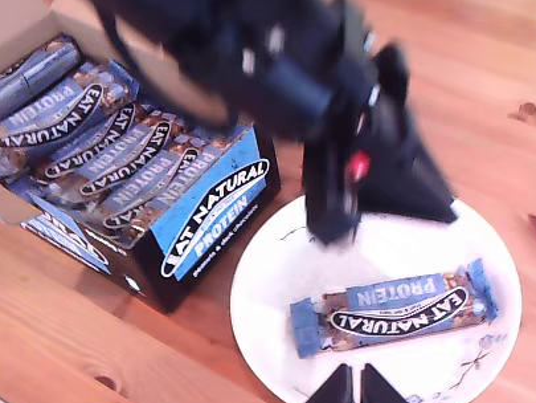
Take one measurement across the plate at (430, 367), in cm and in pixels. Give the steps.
Actual size: about 19.1 cm
Edges: (230, 311), (520, 316)
Size in pixels = sqrt((520 - 230)^2 + (316 - 311)^2) = 290 px
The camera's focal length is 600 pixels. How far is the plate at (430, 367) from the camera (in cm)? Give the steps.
Depth = focal length * actual size / size in pixels = 600 * 19.1 / 290 = 39.5 cm
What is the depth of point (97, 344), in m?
0.428
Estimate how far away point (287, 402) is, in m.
0.361
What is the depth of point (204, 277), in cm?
45.4
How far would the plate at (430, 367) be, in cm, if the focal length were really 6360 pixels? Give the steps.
Depth = focal length * actual size / size in pixels = 6360 * 19.1 / 290 = 418.9 cm
